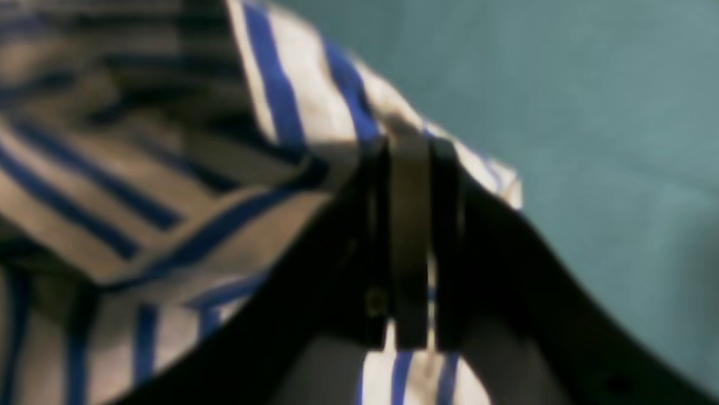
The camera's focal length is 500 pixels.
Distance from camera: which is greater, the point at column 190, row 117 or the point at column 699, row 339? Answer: point at column 699, row 339
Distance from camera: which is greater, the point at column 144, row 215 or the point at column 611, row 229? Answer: point at column 611, row 229
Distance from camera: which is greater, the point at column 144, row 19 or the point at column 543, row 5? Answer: point at column 543, row 5
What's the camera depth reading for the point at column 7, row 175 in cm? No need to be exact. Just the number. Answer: 14
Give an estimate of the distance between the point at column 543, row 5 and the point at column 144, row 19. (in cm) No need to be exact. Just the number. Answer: 14
